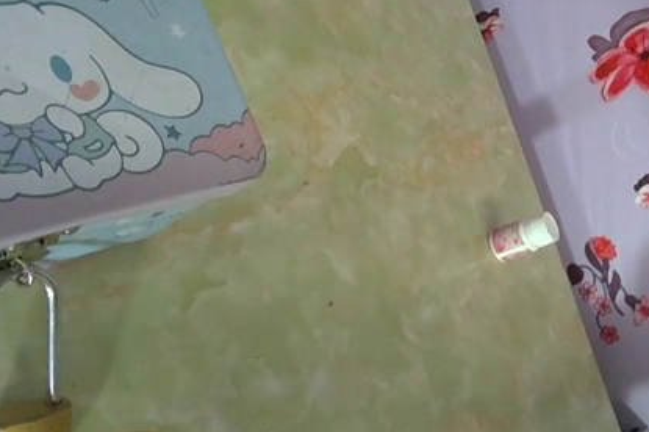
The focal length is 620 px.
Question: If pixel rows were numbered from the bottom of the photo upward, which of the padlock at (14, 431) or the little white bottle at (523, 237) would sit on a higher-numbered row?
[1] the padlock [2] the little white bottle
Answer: [2] the little white bottle

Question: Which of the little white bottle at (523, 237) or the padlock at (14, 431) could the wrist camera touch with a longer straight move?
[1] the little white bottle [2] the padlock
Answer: [1] the little white bottle

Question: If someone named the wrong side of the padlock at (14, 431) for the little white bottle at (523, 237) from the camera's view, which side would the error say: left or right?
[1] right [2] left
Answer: [2] left

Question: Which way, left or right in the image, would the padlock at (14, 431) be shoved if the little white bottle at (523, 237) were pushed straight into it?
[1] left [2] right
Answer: [1] left

